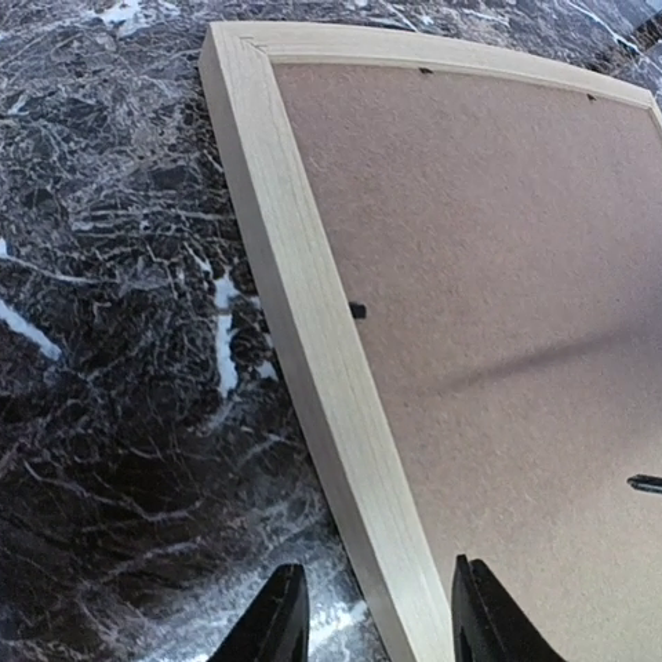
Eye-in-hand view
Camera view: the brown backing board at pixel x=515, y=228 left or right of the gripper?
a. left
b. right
b.
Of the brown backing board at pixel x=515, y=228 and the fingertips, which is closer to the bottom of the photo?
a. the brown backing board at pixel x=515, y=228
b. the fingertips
b.
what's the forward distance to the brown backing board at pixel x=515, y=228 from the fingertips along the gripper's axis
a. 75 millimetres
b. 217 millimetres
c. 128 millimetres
c.
